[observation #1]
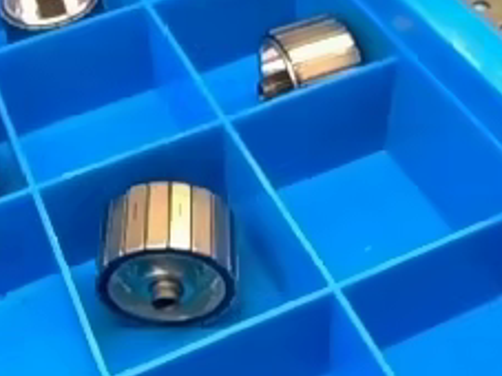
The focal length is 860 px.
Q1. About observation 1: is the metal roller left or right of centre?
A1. left

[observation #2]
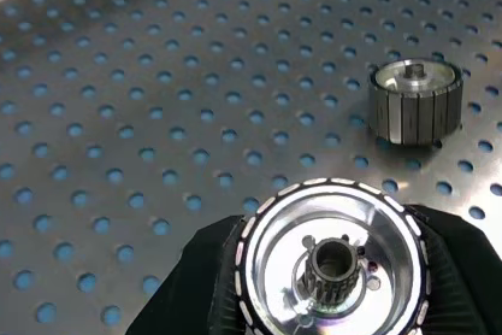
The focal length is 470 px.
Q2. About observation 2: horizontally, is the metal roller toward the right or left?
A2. right

